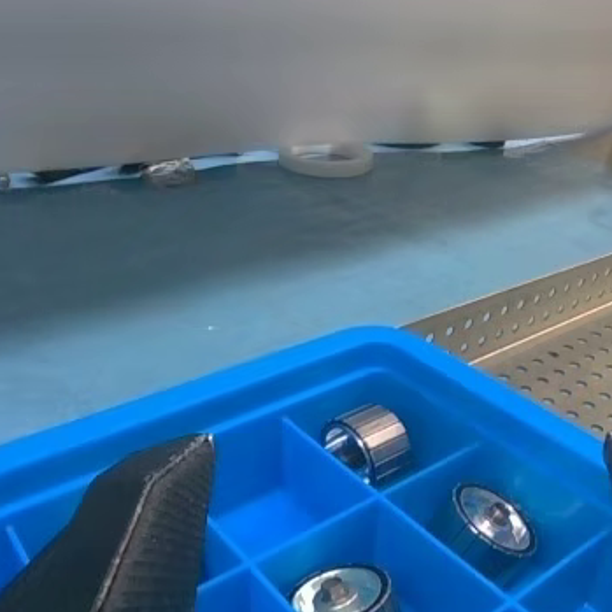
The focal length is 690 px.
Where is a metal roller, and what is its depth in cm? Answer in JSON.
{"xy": [367, 439], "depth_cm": 26.4}
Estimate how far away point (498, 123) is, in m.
0.762
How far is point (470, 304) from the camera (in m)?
0.365
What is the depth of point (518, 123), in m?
0.776
